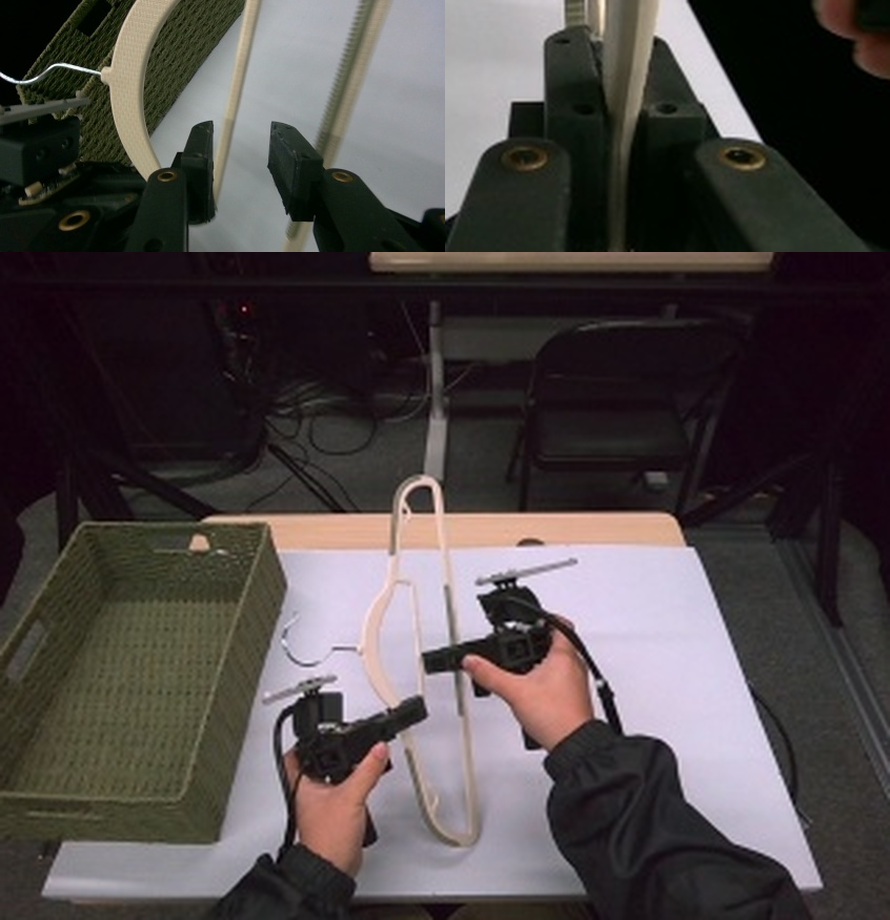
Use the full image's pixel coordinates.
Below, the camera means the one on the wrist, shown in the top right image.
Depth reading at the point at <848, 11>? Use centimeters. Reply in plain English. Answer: Depth: 18.7 cm.
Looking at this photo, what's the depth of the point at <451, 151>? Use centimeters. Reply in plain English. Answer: 20.7 cm from the camera.
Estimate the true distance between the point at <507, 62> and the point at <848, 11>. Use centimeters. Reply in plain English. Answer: It comes to 15.5 cm.
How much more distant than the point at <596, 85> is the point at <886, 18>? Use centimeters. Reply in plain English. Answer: Looks like 8.8 cm.
